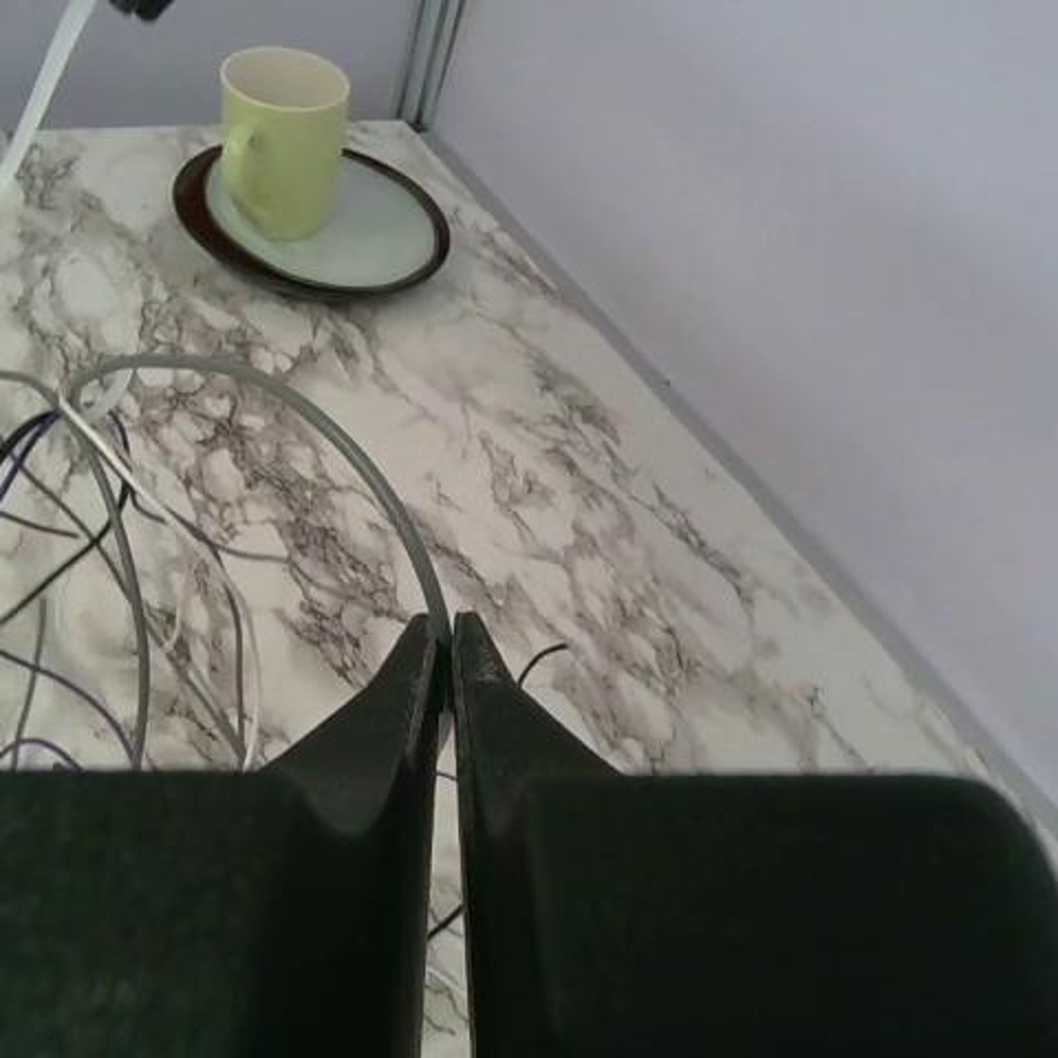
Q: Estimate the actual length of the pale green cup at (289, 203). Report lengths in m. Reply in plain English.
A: Somewhere around 0.123 metres.
